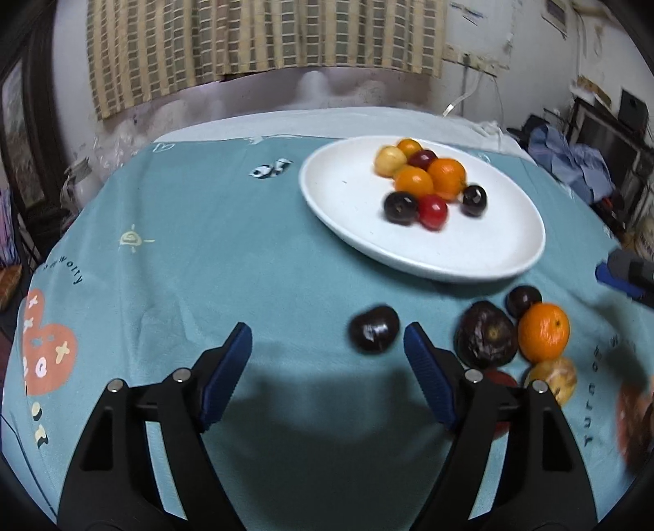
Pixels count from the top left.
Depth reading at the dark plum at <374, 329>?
I'd estimate 13.4 cm.
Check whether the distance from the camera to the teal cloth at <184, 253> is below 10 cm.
no
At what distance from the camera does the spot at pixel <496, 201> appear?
Looks like 24.5 cm.
